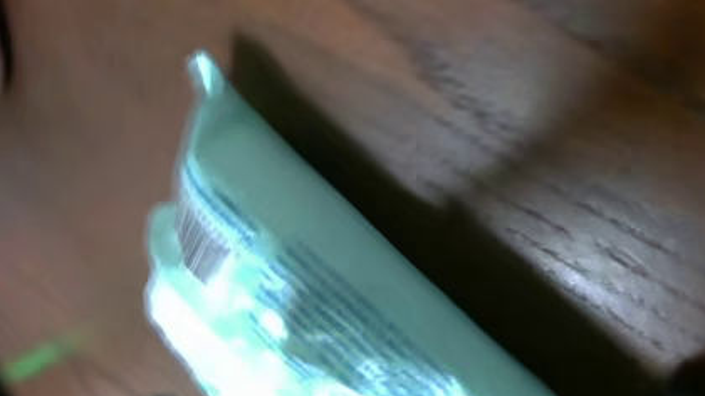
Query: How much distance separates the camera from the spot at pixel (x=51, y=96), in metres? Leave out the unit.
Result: 0.188
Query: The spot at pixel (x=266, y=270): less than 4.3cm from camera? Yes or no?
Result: No.
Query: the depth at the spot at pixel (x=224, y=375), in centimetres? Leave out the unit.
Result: 11.0
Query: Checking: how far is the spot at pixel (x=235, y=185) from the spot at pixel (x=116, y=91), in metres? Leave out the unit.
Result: 0.079
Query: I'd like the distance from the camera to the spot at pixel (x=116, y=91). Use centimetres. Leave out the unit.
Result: 16.1
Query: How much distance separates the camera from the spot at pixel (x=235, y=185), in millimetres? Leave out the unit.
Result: 101
